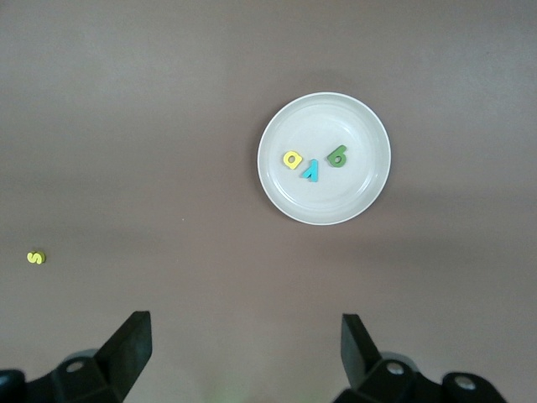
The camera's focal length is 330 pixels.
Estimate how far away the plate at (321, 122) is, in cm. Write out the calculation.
Actual span: about 19.8 cm
Edge pixels: (324, 92), (324, 224)
Span in pixels = 224 - 92 = 132 px
Depth = focal length * actual span / span in pixels = 330 * 19.8 / 132 = 49.5 cm
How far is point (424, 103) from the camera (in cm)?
48.0
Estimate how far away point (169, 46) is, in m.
0.47
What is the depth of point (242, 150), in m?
0.51
